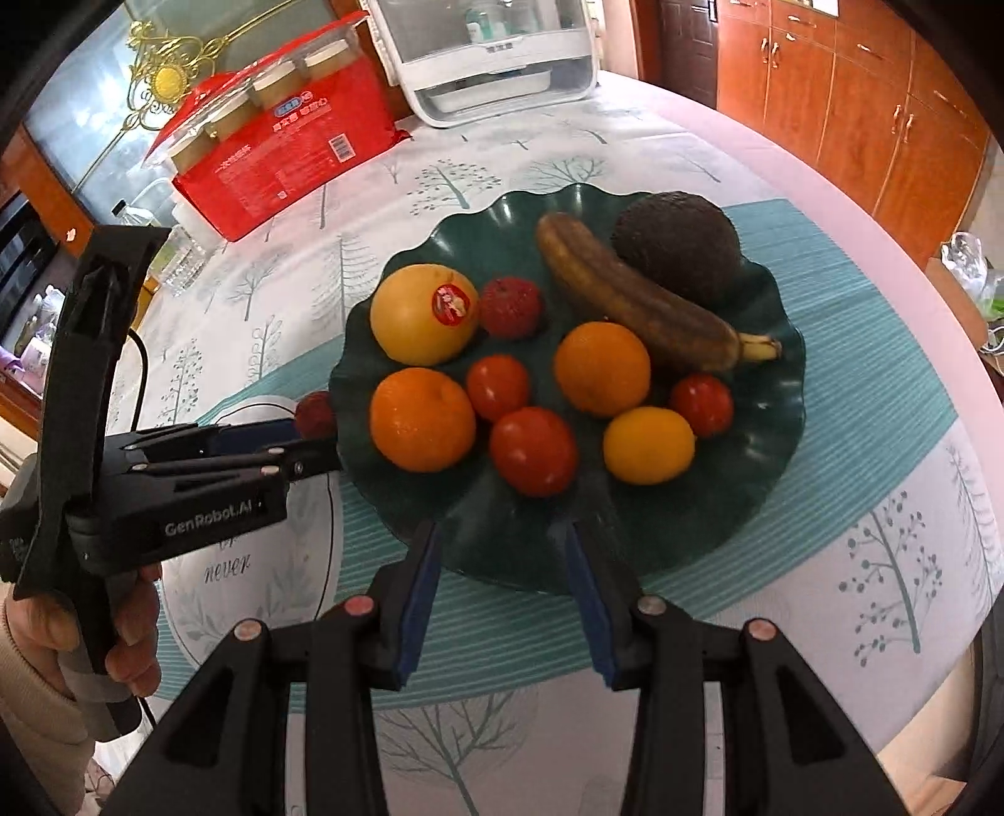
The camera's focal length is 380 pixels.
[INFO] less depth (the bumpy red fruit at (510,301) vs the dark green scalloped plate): The dark green scalloped plate
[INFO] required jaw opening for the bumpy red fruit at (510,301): 1.2 in
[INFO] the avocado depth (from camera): 5.8 in
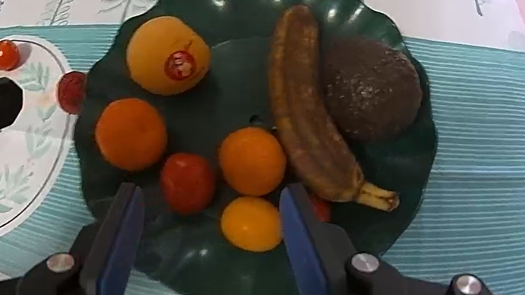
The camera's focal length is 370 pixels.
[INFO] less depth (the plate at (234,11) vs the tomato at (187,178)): The tomato
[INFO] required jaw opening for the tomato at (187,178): 1.3 in
